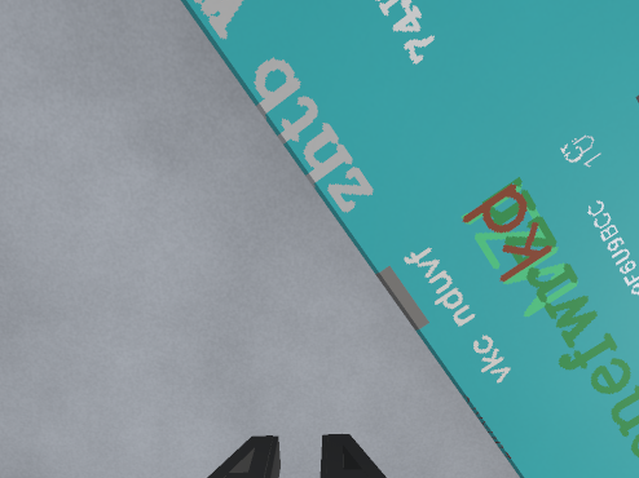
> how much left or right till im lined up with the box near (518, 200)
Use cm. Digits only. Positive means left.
-4.0
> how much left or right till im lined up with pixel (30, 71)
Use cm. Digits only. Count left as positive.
5.5
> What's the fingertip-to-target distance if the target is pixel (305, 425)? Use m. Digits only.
0.019
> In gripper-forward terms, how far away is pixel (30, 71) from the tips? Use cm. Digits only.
2.1
